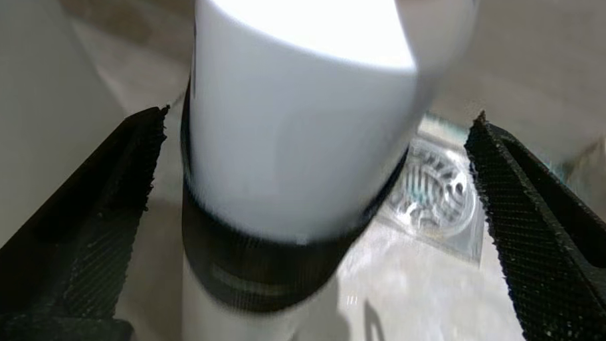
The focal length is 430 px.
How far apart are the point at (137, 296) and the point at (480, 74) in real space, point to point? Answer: 30.1 cm
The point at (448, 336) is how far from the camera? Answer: 28.8 cm
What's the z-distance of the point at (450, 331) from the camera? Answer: 29.1 cm
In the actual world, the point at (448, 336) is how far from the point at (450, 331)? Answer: 0.4 cm
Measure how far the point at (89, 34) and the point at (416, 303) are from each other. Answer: 37.7 cm
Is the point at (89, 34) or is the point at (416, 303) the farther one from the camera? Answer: the point at (89, 34)
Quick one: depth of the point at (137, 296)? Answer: 26.5 cm
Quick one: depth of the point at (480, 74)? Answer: 34.4 cm
